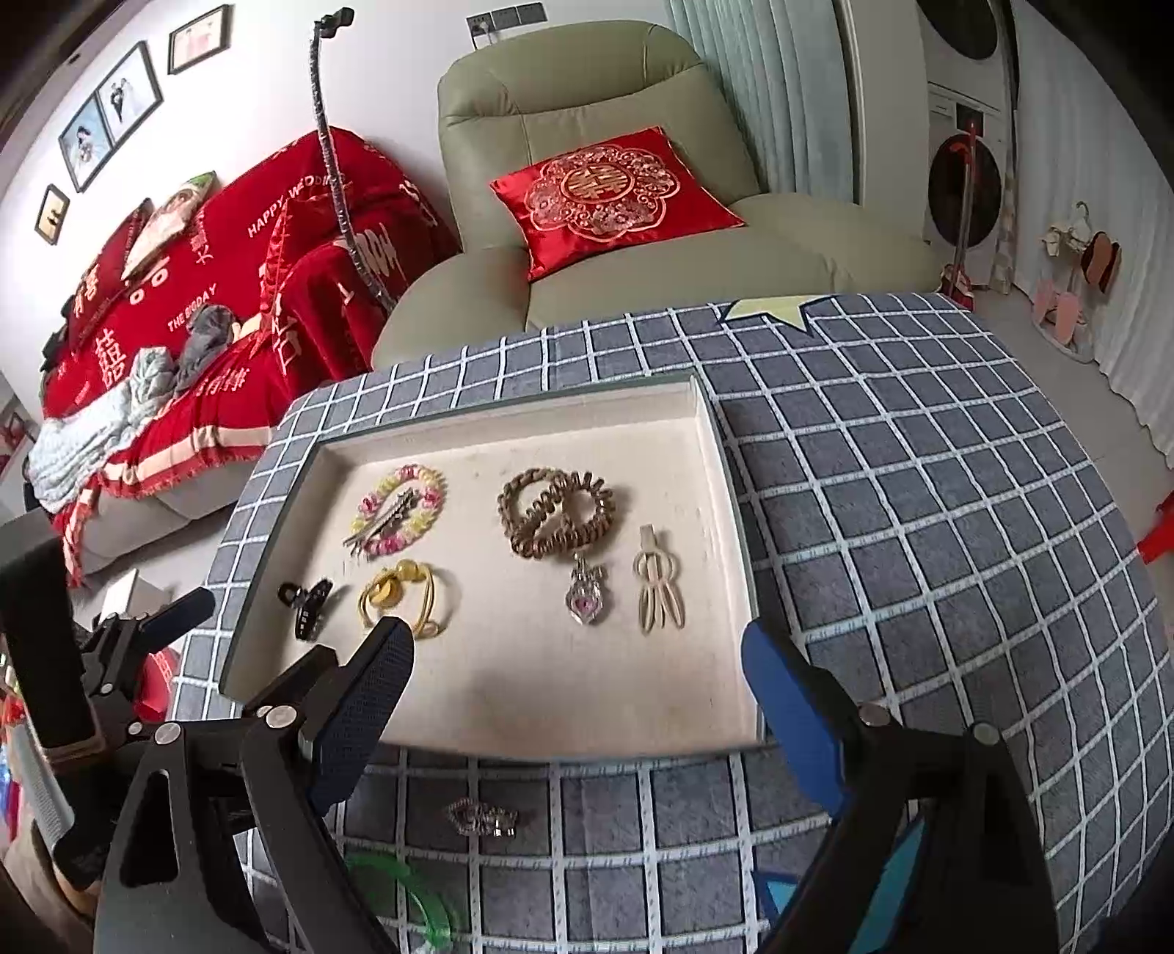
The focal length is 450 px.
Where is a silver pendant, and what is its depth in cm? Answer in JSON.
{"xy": [585, 597], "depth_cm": 21.9}
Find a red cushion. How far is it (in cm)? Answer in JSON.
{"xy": [625, 190], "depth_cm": 70.5}
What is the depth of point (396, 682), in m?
0.099
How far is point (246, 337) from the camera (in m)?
1.035
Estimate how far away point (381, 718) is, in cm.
8.9
